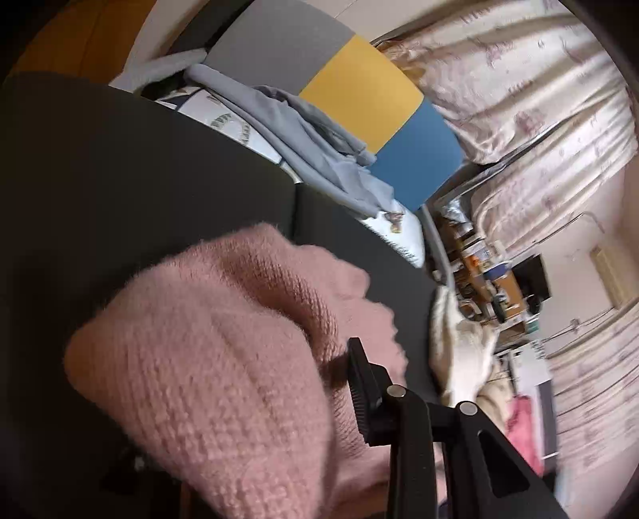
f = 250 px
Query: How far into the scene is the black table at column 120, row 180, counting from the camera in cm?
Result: 19.3 cm
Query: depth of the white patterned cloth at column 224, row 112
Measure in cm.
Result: 50.2 cm
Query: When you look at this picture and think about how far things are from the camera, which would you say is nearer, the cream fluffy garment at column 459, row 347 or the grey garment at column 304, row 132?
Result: the cream fluffy garment
